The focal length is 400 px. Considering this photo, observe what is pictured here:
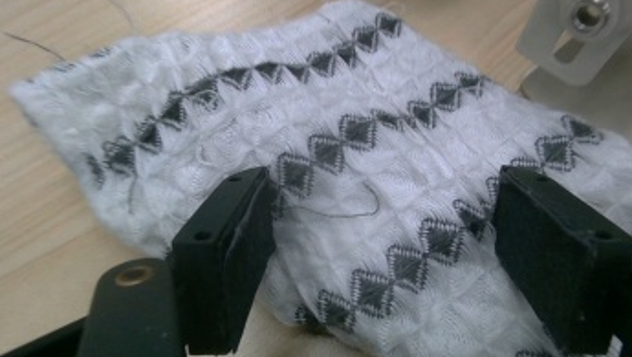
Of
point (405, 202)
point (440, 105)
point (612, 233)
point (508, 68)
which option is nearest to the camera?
point (612, 233)

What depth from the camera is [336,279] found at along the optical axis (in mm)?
91

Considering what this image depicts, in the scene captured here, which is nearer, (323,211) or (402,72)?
(323,211)

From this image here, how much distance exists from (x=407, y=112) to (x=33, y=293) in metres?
0.12

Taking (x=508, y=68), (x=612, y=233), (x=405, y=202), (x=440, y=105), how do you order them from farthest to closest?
(x=508, y=68)
(x=440, y=105)
(x=405, y=202)
(x=612, y=233)

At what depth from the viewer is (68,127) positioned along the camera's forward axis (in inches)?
4.52

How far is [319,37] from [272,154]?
6.0 centimetres

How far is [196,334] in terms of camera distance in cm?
7.0

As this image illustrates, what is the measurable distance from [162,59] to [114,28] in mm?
56

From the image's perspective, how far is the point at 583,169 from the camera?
98 millimetres

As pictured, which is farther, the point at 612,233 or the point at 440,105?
the point at 440,105

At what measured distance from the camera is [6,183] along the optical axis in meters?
0.14

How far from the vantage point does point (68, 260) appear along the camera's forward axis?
4.84 inches

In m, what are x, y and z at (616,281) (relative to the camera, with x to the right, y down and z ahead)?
(0.049, 0.017, 0.062)

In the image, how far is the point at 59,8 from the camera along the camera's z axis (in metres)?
0.17

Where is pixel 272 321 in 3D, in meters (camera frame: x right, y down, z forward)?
(-0.011, 0.036, 0.101)

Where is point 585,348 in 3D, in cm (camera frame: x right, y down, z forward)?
(4.7, 3.0, 6.6)

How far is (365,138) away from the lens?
109 millimetres

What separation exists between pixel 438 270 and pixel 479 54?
9.9 centimetres

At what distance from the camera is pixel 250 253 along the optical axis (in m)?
0.08

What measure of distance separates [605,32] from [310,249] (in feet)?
0.29

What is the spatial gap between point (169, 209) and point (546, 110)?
110mm

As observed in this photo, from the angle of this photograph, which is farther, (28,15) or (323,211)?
(28,15)
